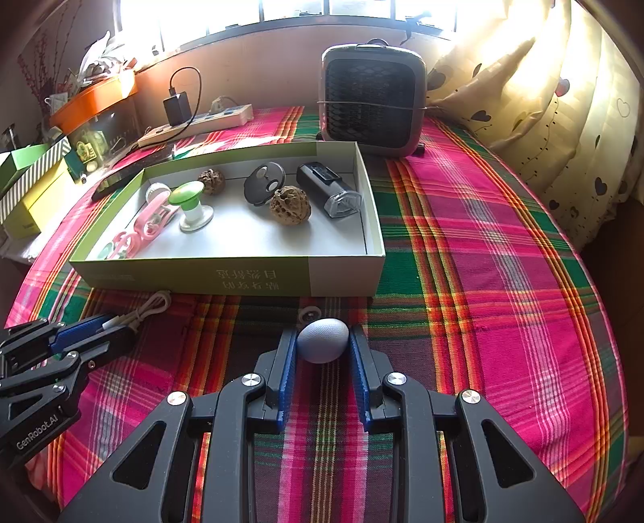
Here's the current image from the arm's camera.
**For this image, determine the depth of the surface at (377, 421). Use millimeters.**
around 65 mm

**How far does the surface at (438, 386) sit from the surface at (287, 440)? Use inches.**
around 3.1 in

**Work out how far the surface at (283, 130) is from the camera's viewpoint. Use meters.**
around 0.335 m

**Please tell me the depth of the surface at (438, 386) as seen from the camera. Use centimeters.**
around 10.8 cm

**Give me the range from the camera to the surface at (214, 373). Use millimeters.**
around 117 mm

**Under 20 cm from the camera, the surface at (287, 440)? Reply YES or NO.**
YES

